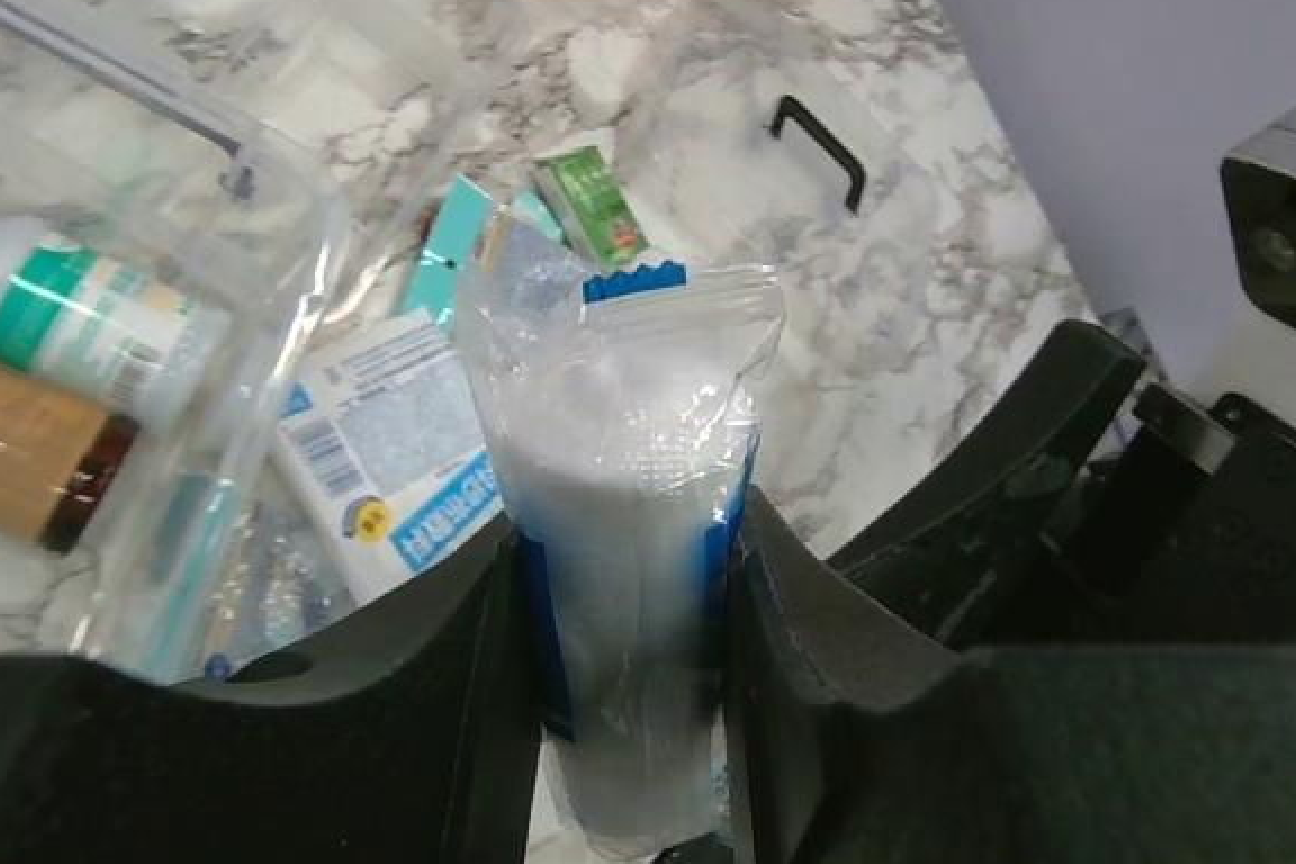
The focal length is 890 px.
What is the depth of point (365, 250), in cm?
36.3
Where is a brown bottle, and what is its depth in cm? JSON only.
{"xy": [39, 453], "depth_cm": 24.1}
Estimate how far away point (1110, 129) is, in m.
0.72
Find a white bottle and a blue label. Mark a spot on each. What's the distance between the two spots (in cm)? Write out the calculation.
White bottle: pixel (46, 307), depth ≈ 25.0 cm
Blue label: pixel (471, 493), depth ≈ 33.8 cm
Offset across the image ≈ 12.0 cm
Depth offset = 33.8 - 25.0 = 8.8 cm
Distance = √(offset across the image² + depth offset²) = √(12.0² + 8.8²) = 14.9 cm
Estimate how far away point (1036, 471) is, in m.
0.19
